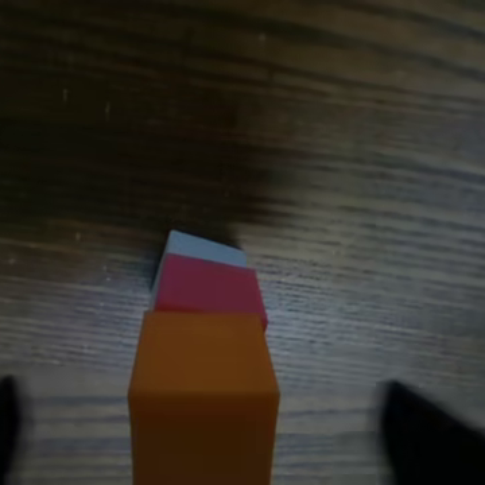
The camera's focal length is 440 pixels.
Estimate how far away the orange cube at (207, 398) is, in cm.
7.6
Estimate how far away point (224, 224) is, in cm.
14.4
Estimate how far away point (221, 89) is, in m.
0.130
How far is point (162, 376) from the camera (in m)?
0.079
